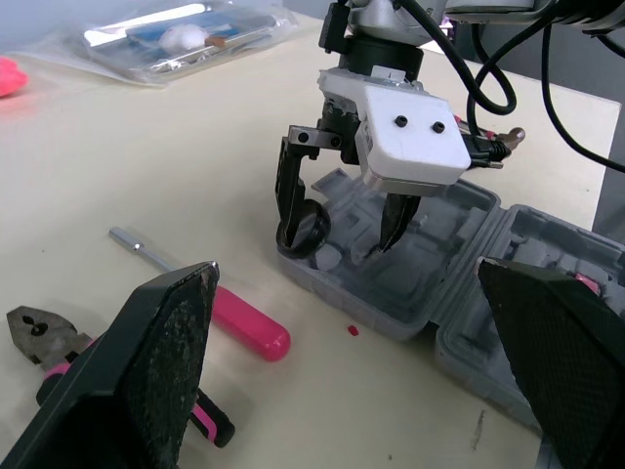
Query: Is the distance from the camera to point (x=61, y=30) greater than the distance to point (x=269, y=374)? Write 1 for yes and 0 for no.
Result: 1
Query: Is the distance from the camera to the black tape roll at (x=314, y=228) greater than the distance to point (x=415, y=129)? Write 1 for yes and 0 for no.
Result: 1
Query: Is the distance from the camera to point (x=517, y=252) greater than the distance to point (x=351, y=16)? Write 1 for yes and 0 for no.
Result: 1
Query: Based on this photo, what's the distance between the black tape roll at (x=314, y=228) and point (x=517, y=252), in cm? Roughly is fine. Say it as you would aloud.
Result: seventeen centimetres
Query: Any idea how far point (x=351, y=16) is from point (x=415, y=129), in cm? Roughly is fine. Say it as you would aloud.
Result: eight centimetres
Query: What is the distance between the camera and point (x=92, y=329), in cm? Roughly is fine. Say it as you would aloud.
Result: twenty-three centimetres
